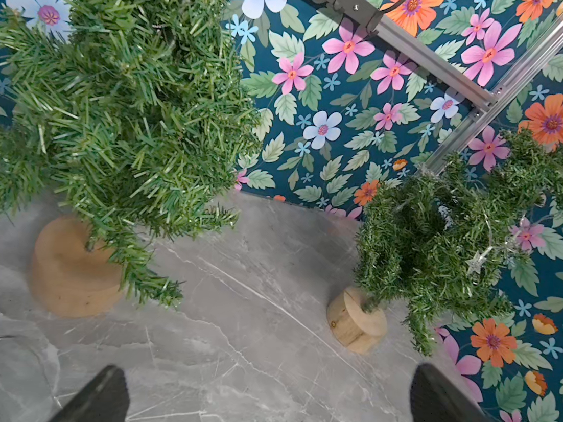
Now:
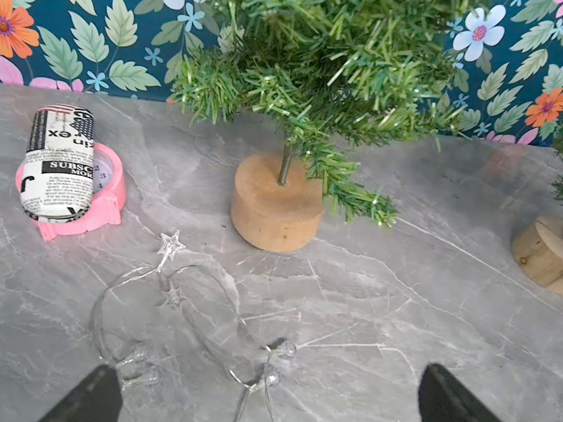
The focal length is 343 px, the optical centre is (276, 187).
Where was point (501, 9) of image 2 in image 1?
[338, 116]
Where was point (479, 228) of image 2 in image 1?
[306, 294]
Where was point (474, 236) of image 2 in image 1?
[300, 301]
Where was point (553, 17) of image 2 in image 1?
[373, 129]
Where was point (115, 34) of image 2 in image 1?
out of view
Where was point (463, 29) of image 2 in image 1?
[310, 124]
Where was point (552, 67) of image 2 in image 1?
[372, 164]
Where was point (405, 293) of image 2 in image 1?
[233, 358]
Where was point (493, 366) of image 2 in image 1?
out of view
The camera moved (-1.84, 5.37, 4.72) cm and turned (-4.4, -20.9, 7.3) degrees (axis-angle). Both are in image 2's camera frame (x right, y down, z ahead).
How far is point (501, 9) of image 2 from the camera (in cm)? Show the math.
Match in image 1: (338, 116)
Lens distortion: small, but non-square pixels can throw off triangulation
Depth: about 57.0 cm
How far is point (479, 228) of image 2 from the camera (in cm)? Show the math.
Match in image 1: (306, 294)
Lens distortion: small, but non-square pixels can throw off triangulation
Depth: about 52.9 cm
